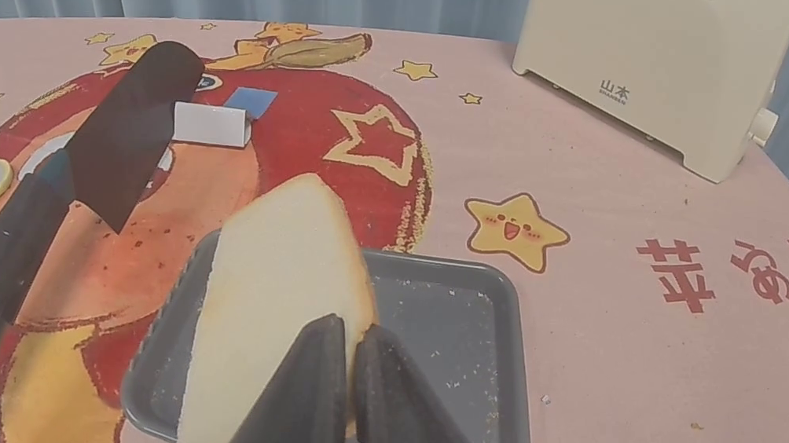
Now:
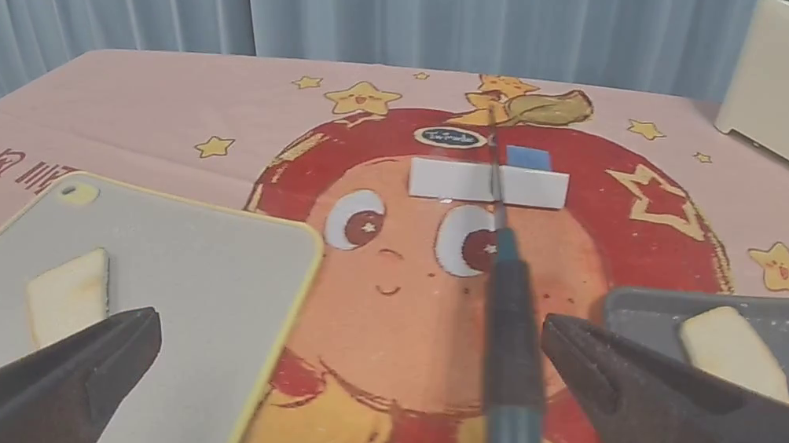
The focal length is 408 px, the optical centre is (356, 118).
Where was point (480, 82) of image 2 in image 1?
[263, 29]
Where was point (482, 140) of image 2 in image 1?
[218, 83]
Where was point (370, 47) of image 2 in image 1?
[239, 3]
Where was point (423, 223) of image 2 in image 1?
hidden
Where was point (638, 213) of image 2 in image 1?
[337, 153]
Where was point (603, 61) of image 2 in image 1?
[476, 14]
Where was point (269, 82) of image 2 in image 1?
[67, 40]
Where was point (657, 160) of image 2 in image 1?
[405, 101]
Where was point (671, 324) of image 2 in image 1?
hidden
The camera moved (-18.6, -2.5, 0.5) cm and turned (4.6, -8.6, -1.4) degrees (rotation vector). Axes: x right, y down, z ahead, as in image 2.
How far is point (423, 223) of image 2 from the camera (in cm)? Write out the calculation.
Same point in image 1: hidden, so can't triangulate
Depth by eye ~ 27.5 cm
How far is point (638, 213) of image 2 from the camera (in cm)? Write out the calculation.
Same point in image 1: (337, 153)
Lens distortion: too large to triangulate
Depth by eye ~ 26.8 cm
